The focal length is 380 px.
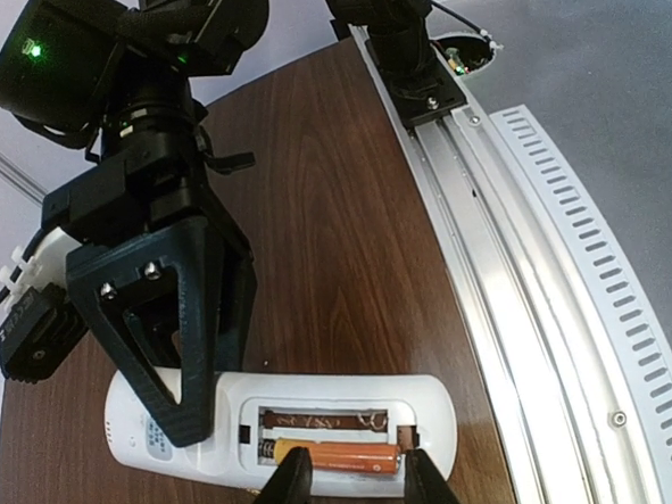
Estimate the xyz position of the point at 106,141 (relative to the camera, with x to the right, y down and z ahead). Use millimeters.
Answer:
(-115, -56, 163)

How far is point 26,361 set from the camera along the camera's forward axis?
0.143m

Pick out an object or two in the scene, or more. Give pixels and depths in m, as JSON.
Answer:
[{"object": "orange battery", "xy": [343, 454], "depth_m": 0.110}, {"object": "white remote control", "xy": [432, 405], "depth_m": 0.119}, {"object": "metal rail", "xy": [480, 209], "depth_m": 0.285}]

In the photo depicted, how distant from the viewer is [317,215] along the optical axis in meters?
0.346

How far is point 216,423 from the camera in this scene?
0.123 metres

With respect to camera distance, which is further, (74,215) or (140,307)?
(140,307)

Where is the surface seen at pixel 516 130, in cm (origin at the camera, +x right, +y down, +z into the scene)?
(16.1, -11.1, 30.6)

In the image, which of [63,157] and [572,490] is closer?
[572,490]

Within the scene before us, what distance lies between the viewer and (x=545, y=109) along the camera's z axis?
0.306 metres

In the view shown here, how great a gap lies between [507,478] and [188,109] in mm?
277

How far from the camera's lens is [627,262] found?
0.215 meters

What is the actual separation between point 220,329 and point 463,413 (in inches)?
6.26

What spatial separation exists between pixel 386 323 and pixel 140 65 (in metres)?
0.230

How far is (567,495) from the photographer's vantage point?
0.165m

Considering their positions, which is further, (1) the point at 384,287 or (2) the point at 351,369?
(1) the point at 384,287

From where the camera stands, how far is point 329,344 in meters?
0.279

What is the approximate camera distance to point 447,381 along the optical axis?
23.3 cm

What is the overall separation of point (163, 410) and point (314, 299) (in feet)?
0.623
